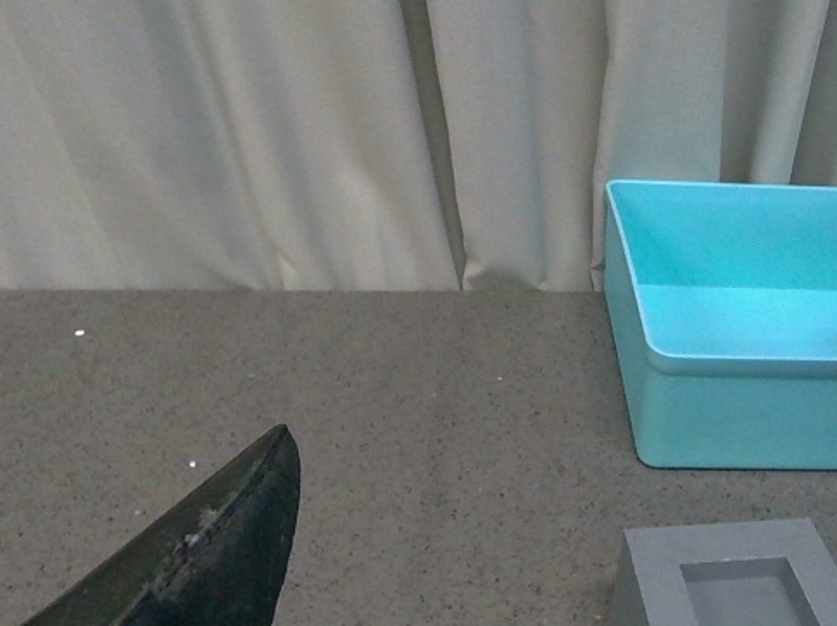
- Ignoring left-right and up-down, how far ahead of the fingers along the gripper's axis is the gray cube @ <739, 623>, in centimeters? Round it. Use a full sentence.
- The gripper's remaining advance to be level with the gray cube @ <739, 623> is 11 cm.
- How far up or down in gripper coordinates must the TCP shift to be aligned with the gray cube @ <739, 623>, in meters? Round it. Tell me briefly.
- The gripper should go 0.19 m down.
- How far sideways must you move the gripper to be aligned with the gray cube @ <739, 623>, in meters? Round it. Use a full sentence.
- To be in line with the gray cube @ <739, 623>, the fingertips should slide 0.09 m right.
